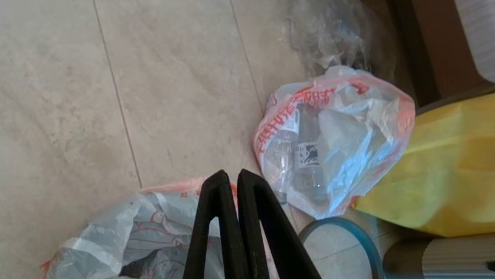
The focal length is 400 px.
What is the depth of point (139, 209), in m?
0.375
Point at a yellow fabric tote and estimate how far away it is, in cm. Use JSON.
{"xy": [485, 149], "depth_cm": 62.9}
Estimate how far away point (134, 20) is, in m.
0.752
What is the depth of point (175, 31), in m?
0.784
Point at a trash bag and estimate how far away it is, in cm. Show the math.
Pixel: (337, 123)
Opposite edges: (293, 205), (364, 71)
Size in the image = sqrt((364 - 293)^2 + (205 - 71)^2) = 152 px
True size: about 27.3 cm
Distance = focal length * true size / size in the image = 400 * 27.3 / 152 = 71.8 cm
